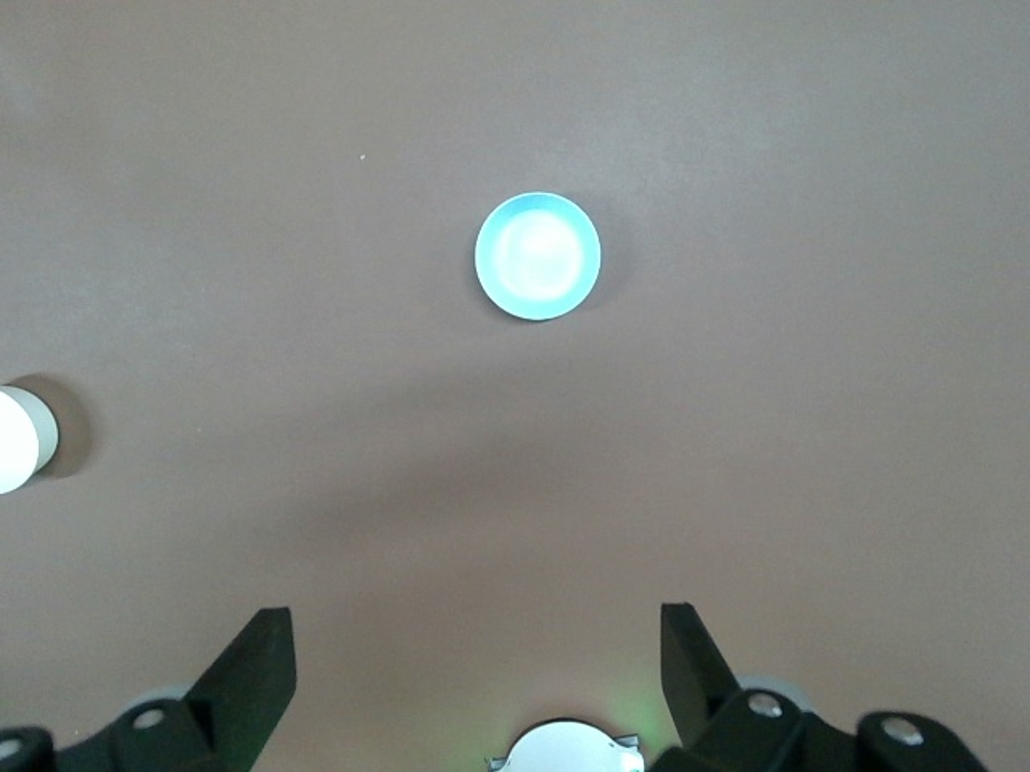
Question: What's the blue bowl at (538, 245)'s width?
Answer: ~12.1 centimeters

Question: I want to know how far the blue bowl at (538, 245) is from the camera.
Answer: ~62.5 centimeters

